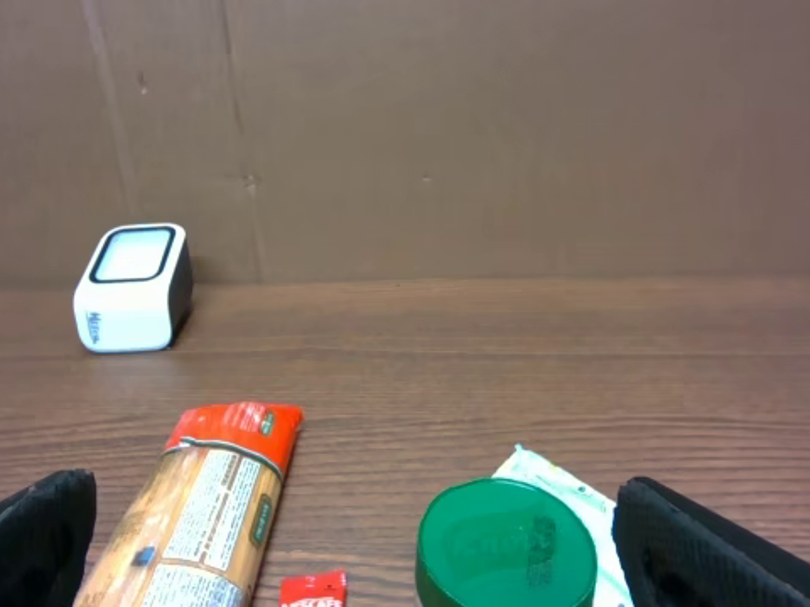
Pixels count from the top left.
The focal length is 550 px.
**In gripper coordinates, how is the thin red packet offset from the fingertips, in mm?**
14 mm left, 175 mm down and 121 mm forward

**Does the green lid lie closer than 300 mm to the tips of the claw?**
yes

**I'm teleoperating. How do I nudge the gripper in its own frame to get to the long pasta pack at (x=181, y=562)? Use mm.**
83 mm left, 150 mm down and 112 mm forward

